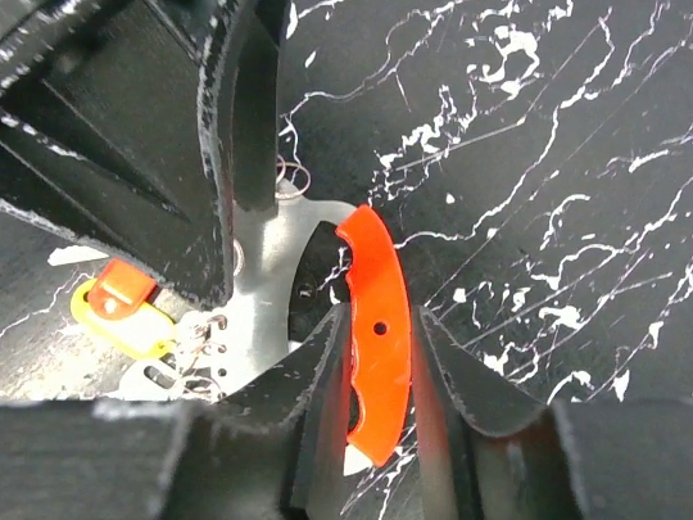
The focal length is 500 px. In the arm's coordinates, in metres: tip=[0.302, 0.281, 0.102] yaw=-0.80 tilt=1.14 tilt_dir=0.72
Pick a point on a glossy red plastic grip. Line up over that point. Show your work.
Glossy red plastic grip: pixel (379, 303)
Going straight down, the gripper lands at: (361, 342)
Error right in the image ≈ 0.008 m
Error up in the image ≈ 0.018 m
Image right, in the arm's axes = (cos(yaw), sin(yaw)) = (cos(-0.80), sin(-0.80)) = (0.697, -0.717)
Image up, in the arm's axes = (-sin(yaw), cos(yaw)) = (0.717, 0.697)
Move = error right × image right + error up × image up = 0.008 × (0.697, -0.717) + 0.018 × (0.717, 0.697) = (0.018, 0.007) m
Goal = tip + move = (0.302, 0.281) + (0.018, 0.007) = (0.320, 0.288) m
Distance to move = √(0.018² + 0.007²) = 0.019 m
Already lined up (within 0.02 m)? 0.019 < 0.02, so yes
